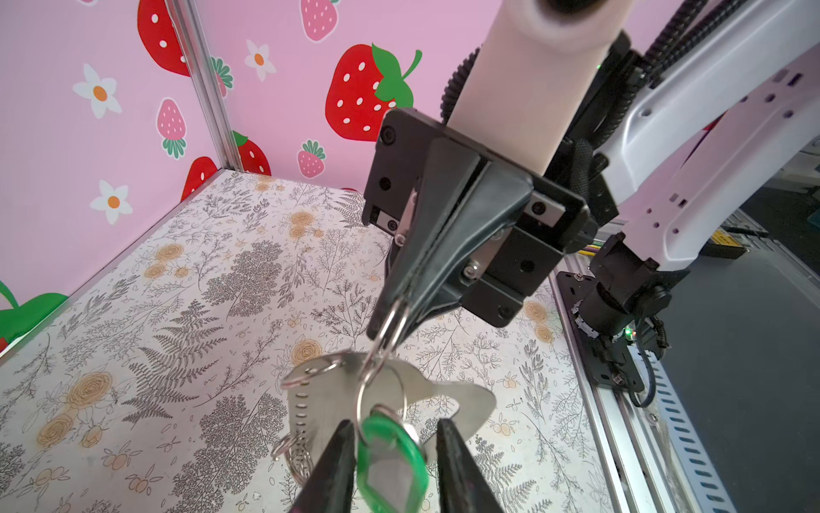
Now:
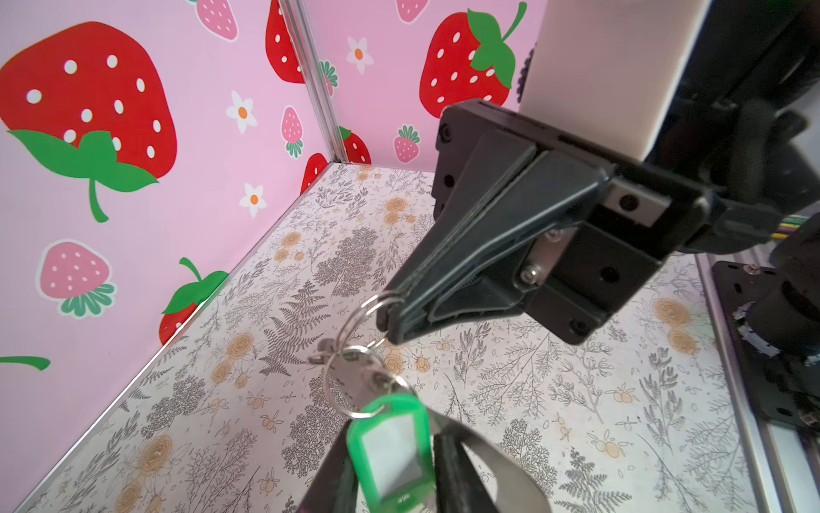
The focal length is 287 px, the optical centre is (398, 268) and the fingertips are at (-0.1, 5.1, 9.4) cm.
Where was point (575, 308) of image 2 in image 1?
[504, 295]
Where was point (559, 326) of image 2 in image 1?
[489, 314]
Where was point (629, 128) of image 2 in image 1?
[534, 149]
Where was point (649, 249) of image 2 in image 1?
[552, 244]
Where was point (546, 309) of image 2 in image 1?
[480, 300]
